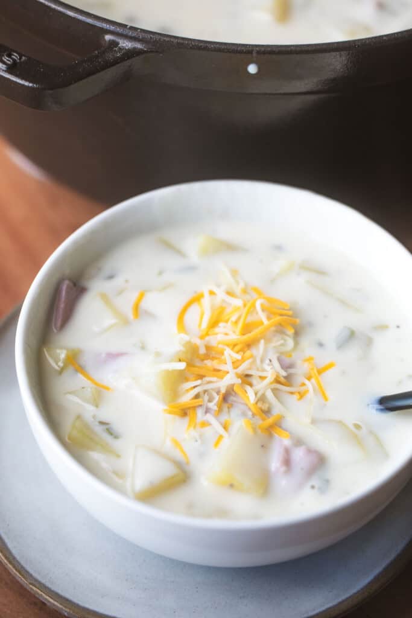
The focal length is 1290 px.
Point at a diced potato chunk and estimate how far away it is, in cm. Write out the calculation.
Pixel: (244, 463)
Edge pixels: (234, 488), (256, 431)
Apparent size = √((256 - 234)² + (488 - 431)²) = 61 px
True size ≈ 1.7 cm
Depth = focal length × true size / apparent size = 1290 × 1.7 / 61 = 36.0 cm
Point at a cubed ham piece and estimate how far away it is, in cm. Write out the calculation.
Pixel: (66, 303)
Edge pixels: (55, 332), (73, 282)
Apparent size = √((73 - 55)² + (332 - 282)²) = 53 px
True size ≈ 1.7 cm
Depth = focal length × true size / apparent size = 1290 × 1.7 / 53 = 41.4 cm
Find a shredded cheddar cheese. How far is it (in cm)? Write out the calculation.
Pixel: (239, 361)
Edge pixels: (215, 448), (237, 274)
Apparent size = √((237 - 215)² + (448 - 274)²) = 175 px
True size ≈ 5.4 cm
Depth = focal length × true size / apparent size = 1290 × 5.4 / 175 = 39.8 cm
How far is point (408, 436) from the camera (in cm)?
38.1
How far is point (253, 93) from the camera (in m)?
0.423
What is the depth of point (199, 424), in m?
0.380
